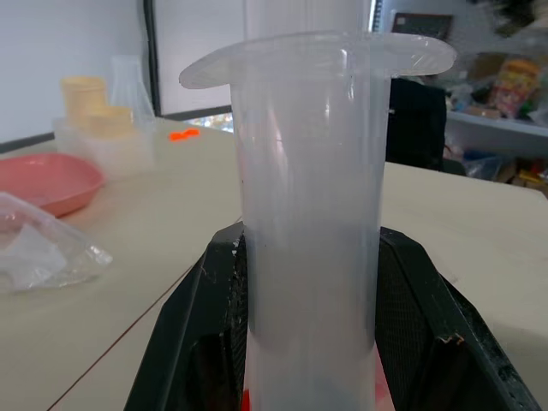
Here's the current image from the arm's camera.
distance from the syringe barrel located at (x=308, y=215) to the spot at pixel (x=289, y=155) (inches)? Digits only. 0.5
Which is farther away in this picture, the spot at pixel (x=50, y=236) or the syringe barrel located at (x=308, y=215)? spot at pixel (x=50, y=236)
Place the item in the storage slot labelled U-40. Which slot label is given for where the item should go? The item should go in the slot labelled U-40.
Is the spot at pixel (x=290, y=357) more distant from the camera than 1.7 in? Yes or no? yes
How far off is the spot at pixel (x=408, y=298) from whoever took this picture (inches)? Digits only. 2.6
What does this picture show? It shows a black gripper holding a translucent, flanged plastic tube over a light-coloured table with a few other items on it.
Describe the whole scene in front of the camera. A black gripper holds a translucent plastic tube with a wide flange, which looks like a syringe barrel, above a pale tabletop. On the left of the table are a pink dish, a clear plastic bag and some yellowish and clear containers. Cluttered shelves and a dark chair-like shape are blurred in the background on the right.
